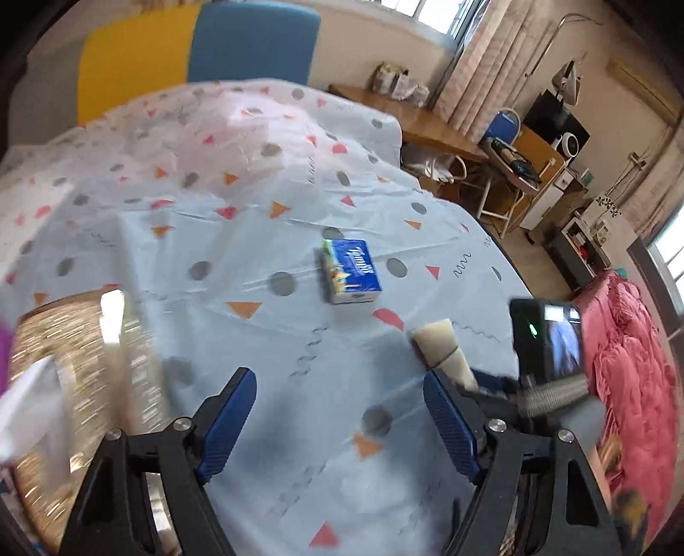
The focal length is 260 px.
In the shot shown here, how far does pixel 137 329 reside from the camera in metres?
0.153

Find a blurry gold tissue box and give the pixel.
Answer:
(81,364)

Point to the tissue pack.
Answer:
[352, 270]

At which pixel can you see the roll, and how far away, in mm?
[443,349], 260 mm

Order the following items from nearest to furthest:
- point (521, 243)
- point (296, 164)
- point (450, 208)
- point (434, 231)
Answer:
point (296, 164) → point (434, 231) → point (450, 208) → point (521, 243)

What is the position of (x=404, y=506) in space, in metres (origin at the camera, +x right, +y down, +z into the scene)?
(0.061, 0.196, 0.186)

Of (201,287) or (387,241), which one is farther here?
(387,241)

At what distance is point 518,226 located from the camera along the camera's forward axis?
1.666 metres

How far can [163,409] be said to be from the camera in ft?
0.496

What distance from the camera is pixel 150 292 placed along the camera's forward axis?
22.0cm

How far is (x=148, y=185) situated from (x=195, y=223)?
0.566 ft

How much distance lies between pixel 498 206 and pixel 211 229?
193.0cm

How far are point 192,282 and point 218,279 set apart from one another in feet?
0.099

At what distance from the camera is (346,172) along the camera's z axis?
431 mm

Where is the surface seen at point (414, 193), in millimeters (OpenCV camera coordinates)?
(148, -206, 471)

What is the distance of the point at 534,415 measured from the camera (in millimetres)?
118

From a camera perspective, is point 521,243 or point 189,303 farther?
point 521,243

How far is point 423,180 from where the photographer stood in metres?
0.840

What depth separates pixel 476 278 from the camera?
38.9 centimetres

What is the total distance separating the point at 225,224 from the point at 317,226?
12.2 centimetres
